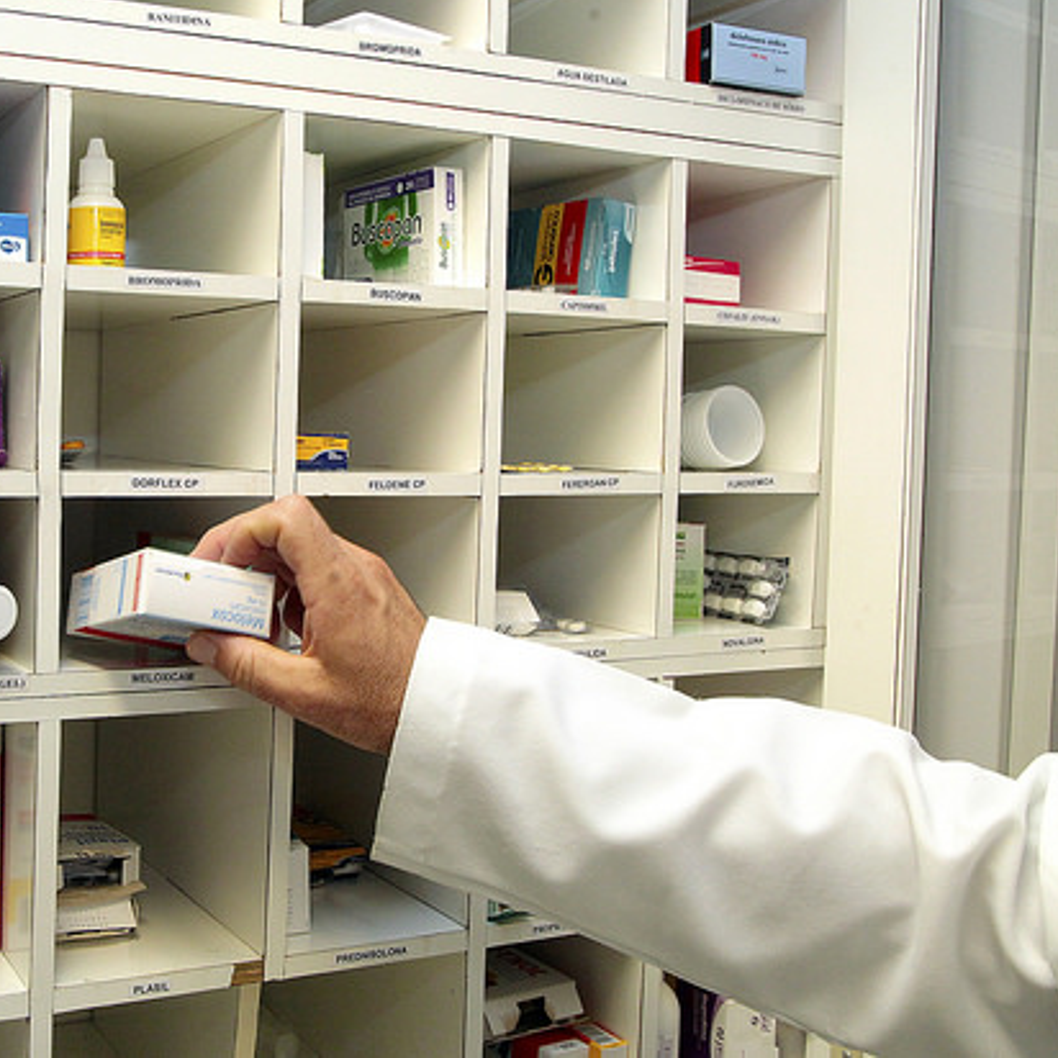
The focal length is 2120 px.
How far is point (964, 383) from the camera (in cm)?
133.3
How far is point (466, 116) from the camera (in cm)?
124.7
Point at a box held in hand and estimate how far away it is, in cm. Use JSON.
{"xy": [168, 599], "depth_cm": 110.6}
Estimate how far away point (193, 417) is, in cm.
130.2
